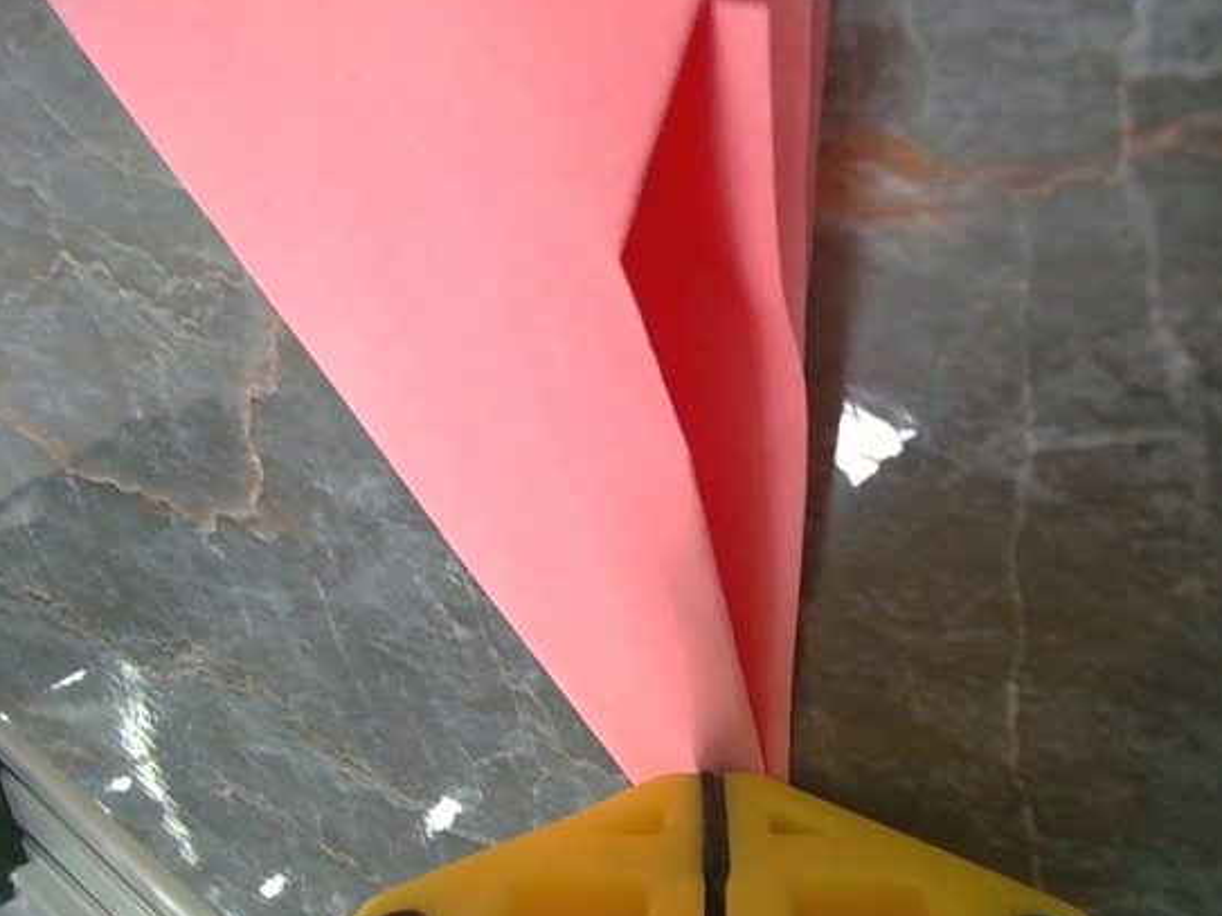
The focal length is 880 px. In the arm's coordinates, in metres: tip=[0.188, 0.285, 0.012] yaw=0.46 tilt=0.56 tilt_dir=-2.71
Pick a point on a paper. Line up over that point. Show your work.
Paper: at (489, 246)
Going straight down, the gripper lands at: (728, 815)
Error right in the picture ≈ -0.023 m
Error up in the picture ≈ 0.058 m
Picture right, in the arm's axes = (cos(yaw), sin(yaw)) = (cos(0.46), sin(0.46)) = (0.896, 0.444)
Picture up, in the arm's axes = (-sin(yaw), cos(yaw)) = (-0.444, 0.896)
Move = error right × picture right + error up × picture up = -0.023 × (0.896, 0.444) + 0.058 × (-0.444, 0.896) = (-0.046, 0.042) m
New position = tip + move = (0.188, 0.285) + (-0.046, 0.042) = (0.142, 0.327) m
Length of the move = √((-0.046)² + 0.042²) = 0.062 m
Lined up before the move (within 0.02 m)? 0.062 ≥ 0.02, so no
